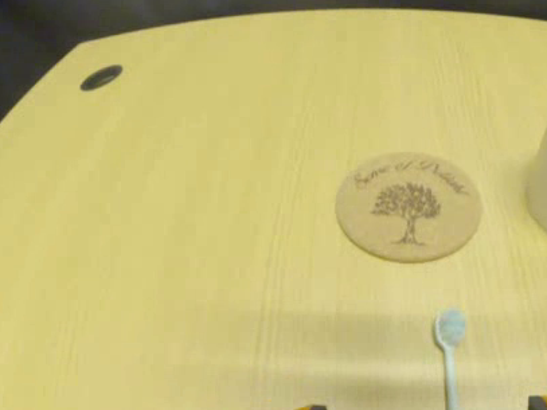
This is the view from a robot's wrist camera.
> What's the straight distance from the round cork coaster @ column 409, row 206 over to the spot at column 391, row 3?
~324 mm
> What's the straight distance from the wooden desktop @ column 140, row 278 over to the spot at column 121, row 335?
~42 mm
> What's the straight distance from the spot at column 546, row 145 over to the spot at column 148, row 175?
~278 mm
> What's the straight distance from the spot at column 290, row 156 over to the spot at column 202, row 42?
~260 mm
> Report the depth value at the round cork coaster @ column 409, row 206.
The round cork coaster @ column 409, row 206 sits about 249 mm away.
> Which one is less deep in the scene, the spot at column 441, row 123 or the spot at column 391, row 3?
Pretty sure it's the spot at column 441, row 123.
